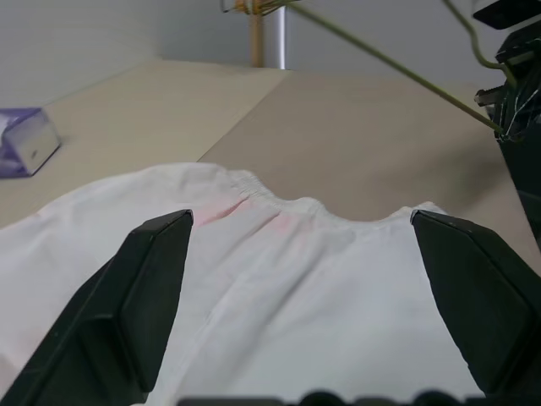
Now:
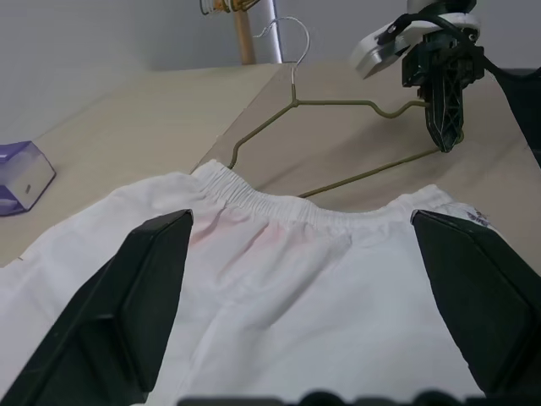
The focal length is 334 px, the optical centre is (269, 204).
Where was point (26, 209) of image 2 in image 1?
[30, 174]
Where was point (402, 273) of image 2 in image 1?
[399, 273]
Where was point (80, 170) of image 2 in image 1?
[86, 144]
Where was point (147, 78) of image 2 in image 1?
[157, 65]
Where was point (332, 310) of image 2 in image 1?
[333, 299]
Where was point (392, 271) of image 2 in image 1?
[390, 270]
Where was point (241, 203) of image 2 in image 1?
[250, 193]
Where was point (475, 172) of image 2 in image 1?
[468, 193]
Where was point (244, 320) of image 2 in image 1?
[252, 299]
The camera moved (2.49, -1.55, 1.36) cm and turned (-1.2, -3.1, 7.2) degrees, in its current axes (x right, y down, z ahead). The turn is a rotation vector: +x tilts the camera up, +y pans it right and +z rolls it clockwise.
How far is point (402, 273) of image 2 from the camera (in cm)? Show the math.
Same point in image 1: (399, 273)
Lens distortion: small
Without the rotation = (399, 273) rotated by (1.2, 3.1, -7.2) degrees = (427, 249)
Parallax in x = 427 - 402 = 25 px
Pixels from centre = 427 - 269 = 158 px
Depth = (focal length * move right - pixels from centre * move ahead) / parallax = (334 * 2.49 - 158 * 1.36) / 25 = (831.66 - 214.88) / 25 = 616.78 / 25 = 24.7 cm
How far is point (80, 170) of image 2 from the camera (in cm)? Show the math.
Same point in image 1: (86, 144)
Lens distortion: small
Without the rotation = (86, 144) rotated by (1.2, 3.1, -7.2) degrees = (102, 160)
Parallax in x = 102 - 80 = 22 px
Pixels from centre = 102 - 269 = -167 px
Depth = (focal length * move right - pixels from centre * move ahead) / parallax = (334 * 2.49 - (-167) * 1.36) / 22 = (831.66 - (-227.12)) / 22 = 1058.78 / 22 = 48.1 cm
